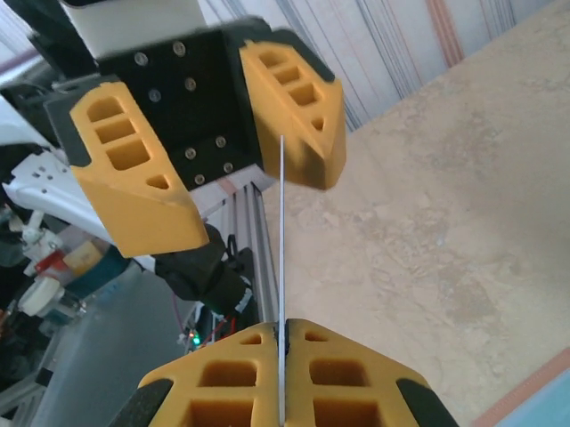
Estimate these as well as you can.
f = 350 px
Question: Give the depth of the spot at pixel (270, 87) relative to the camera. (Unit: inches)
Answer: 5.0 in.

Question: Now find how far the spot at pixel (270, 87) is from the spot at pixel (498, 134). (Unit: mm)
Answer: 435 mm.

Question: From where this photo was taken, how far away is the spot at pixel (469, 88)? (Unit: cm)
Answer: 55.2 cm.

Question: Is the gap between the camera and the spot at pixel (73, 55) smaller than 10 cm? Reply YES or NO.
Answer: NO.

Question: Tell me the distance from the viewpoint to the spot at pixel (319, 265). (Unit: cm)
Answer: 47.9 cm.

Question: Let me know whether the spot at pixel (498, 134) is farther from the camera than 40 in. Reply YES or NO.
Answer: NO.

